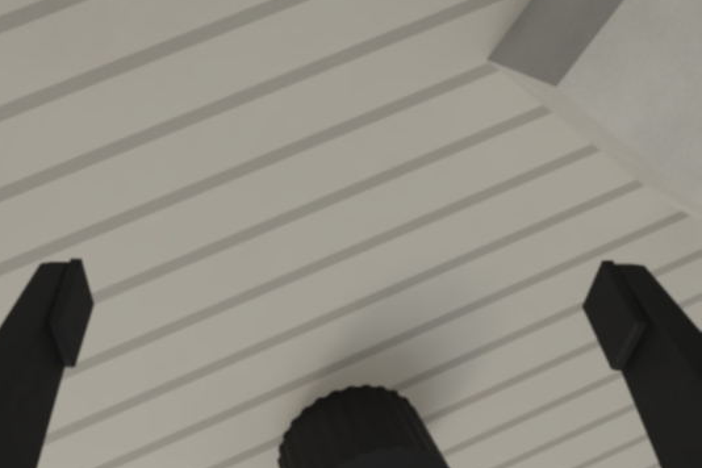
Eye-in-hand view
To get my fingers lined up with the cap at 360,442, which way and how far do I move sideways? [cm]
right: 1.3

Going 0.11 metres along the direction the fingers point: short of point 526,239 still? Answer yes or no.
no

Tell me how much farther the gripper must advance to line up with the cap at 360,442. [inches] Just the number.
0.7

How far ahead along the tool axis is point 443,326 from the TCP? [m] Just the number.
0.054

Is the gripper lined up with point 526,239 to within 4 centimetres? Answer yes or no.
no

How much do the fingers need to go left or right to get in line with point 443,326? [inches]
right: 1.7

